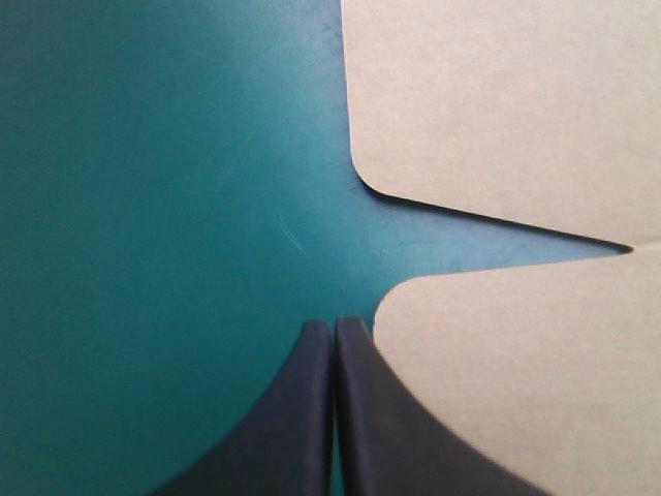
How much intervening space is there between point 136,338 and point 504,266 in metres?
0.144

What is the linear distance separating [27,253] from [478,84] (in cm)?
19.7

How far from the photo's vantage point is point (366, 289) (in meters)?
0.191

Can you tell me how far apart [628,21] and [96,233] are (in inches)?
8.72

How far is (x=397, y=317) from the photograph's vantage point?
0.185 m

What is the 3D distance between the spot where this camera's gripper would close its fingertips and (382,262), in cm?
7.6

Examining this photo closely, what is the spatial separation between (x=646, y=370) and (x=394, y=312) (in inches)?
3.28

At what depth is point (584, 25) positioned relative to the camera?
19.1 cm

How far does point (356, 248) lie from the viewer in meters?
0.194

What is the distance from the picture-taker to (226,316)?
0.652 ft

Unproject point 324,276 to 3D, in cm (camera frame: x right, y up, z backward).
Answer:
(-0.1, -2.1, -19.4)

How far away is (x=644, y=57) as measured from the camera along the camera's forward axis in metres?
0.185

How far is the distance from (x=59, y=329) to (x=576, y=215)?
0.204 m

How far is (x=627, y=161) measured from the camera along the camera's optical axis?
18.0 cm

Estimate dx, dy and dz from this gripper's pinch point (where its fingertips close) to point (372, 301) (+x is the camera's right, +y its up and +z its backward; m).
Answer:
(0.015, 0.002, -0.070)

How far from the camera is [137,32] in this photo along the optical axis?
0.226 meters

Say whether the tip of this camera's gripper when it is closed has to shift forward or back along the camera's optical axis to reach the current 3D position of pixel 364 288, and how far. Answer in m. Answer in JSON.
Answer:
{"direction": "forward", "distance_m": 0.071}

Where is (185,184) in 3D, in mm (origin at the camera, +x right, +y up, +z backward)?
(-58, 16, -211)

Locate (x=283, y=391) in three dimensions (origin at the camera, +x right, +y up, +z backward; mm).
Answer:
(-7, -28, -85)

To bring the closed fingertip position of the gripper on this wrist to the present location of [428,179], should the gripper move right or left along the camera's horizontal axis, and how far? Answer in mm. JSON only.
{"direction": "right", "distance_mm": 36}

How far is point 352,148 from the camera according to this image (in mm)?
198

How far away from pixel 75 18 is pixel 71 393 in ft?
0.534
